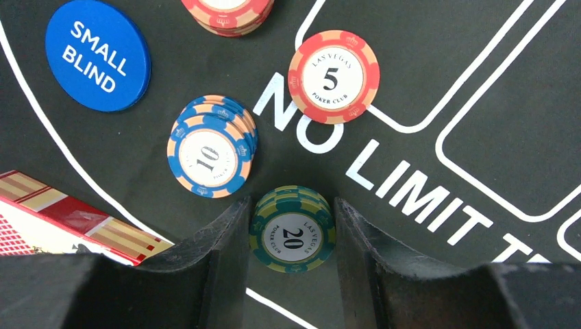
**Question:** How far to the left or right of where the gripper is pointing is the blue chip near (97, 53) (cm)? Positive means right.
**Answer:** -8.9

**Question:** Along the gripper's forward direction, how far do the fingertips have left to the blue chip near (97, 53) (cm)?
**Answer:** 4.8

